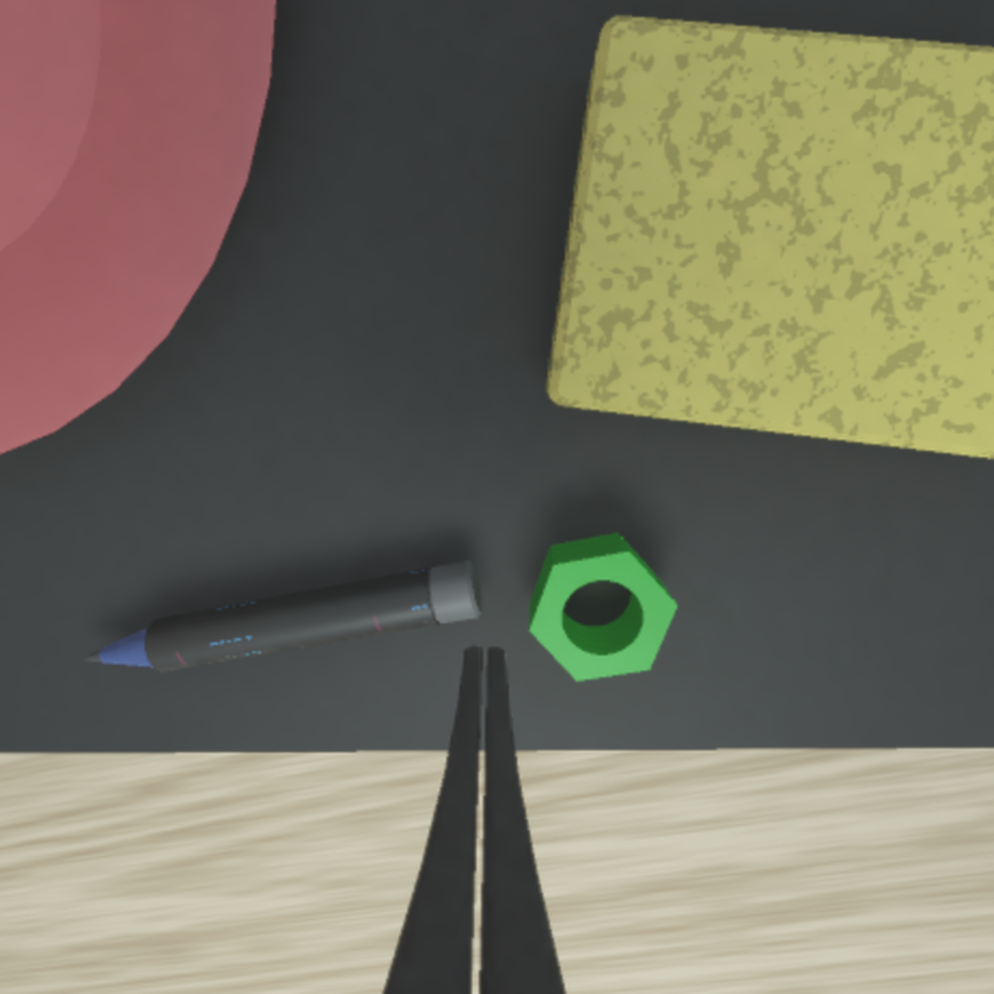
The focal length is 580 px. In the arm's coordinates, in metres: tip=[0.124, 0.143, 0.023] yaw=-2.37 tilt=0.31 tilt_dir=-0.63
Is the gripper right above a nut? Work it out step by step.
Nut: at (611, 639)
Where the gripper would land: (494, 588)
Gap right in the picture: about 0.032 m
Gap up in the picture: about -0.009 m
Picture right, in the arm's axes = (cos(yaw), sin(yaw)) = (cos(-2.37), sin(-2.37)) = (-0.717, -0.697)
Picture up, in the arm's axes = (-sin(yaw), cos(yaw)) = (0.697, -0.717)
Move = gap right * picture right + gap up * picture up = 0.032 * (-0.717, -0.697) + (-0.009) * (0.697, -0.717) = (-0.029, -0.016) m
Target = tip + move = (0.124, 0.143) + (-0.029, -0.016) = (0.095, 0.127) m
Length of the move = sqrt((-0.029)^2 + (-0.016)^2) = 0.033 m
Lined up (within 0.02 m)? 0.033 >= 0.02, so no
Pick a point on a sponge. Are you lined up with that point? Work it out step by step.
Sponge: at (859, 238)
Where the gripper would land: (494, 588)
Gap right in the picture: about 0.070 m
Gap up in the picture: about 0.088 m
Picture right, in the arm's axes = (cos(yaw), sin(yaw)) = (cos(-2.37), sin(-2.37)) = (-0.717, -0.697)
Picture up, in the arm's axes = (-sin(yaw), cos(yaw)) = (0.697, -0.717)
Move = gap right * picture right + gap up * picture up = 0.070 * (-0.717, -0.697) + 0.088 * (0.697, -0.717) = (0.011, -0.112) m
Target = tip + move = (0.124, 0.143) + (0.011, -0.112) = (0.135, 0.031) m
Length of the move = sqrt(0.011^2 + (-0.112)^2) = 0.113 m
Lined up (within 0.02 m)? 0.113 >= 0.02, so no
